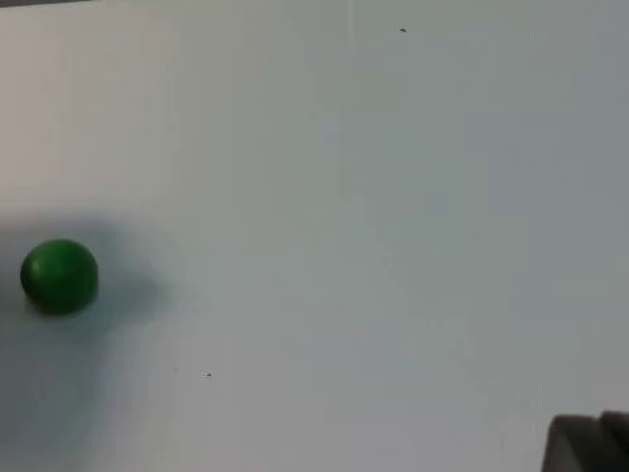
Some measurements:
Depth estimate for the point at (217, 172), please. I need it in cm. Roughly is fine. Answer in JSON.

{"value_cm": 55}

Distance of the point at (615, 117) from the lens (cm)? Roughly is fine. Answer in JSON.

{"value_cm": 58}

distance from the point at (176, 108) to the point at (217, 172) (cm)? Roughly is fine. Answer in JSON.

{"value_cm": 8}

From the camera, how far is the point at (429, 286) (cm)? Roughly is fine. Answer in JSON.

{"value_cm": 48}

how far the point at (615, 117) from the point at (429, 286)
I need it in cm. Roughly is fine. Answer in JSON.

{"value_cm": 22}

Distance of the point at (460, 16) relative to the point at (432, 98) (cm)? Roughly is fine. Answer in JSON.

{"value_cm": 12}

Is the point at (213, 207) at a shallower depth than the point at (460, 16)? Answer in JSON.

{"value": true}

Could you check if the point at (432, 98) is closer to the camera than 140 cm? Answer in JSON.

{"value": true}

